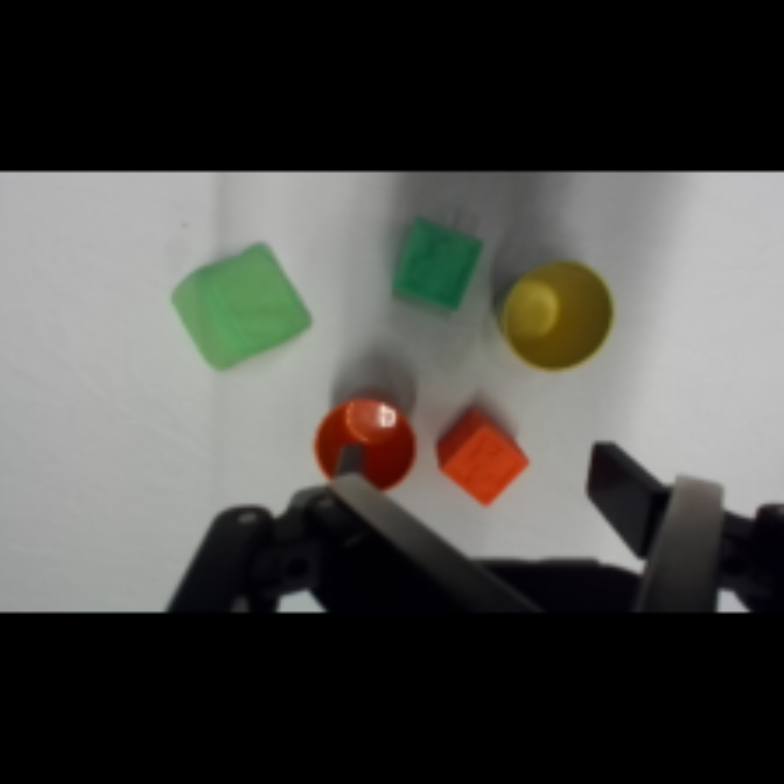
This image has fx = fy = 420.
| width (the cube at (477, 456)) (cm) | 7 |
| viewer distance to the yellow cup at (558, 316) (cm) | 38 |
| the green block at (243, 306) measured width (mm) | 98 |
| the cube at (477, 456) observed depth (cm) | 36 |
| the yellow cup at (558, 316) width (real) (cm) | 9 |
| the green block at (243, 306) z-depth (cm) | 35 |
